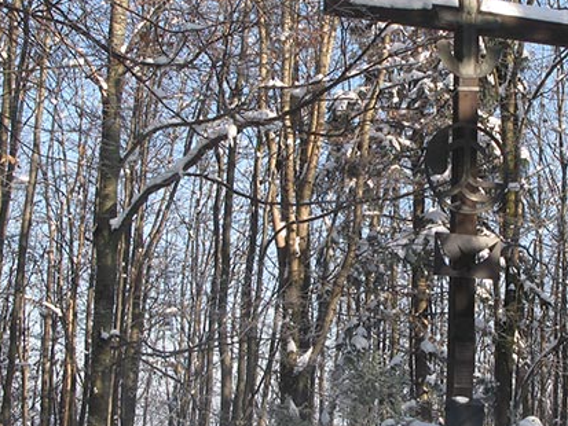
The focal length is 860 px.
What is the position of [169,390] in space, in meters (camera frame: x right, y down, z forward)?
(-3.35, 5.31, 26.27)

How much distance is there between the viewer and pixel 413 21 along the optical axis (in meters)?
5.40

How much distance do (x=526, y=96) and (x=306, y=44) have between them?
657 centimetres

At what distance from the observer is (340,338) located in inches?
584

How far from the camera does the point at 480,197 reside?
16.7ft

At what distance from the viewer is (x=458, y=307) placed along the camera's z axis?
5.25 metres

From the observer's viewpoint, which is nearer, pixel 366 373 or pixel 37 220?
pixel 366 373

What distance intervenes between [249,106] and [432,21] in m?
1.28

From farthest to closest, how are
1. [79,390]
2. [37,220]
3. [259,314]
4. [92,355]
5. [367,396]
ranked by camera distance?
1. [79,390]
2. [37,220]
3. [259,314]
4. [92,355]
5. [367,396]

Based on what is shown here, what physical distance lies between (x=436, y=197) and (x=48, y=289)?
18730 mm

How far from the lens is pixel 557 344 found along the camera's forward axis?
12987mm

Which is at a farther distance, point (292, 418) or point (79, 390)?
point (79, 390)

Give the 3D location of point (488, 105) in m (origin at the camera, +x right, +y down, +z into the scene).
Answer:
(3.30, -1.74, 13.53)

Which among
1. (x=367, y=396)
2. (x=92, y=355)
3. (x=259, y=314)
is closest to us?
(x=367, y=396)

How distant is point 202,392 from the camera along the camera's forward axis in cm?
2338

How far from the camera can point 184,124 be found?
604 cm

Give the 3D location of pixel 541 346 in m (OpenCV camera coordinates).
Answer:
(5.47, 2.86, 17.83)

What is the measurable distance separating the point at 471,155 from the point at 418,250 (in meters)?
7.61

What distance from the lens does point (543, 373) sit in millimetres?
19944

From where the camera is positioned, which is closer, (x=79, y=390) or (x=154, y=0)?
(x=154, y=0)

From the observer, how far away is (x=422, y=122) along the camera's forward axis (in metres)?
11.2

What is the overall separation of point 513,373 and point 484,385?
3.10 ft

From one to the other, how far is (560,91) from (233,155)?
785 centimetres
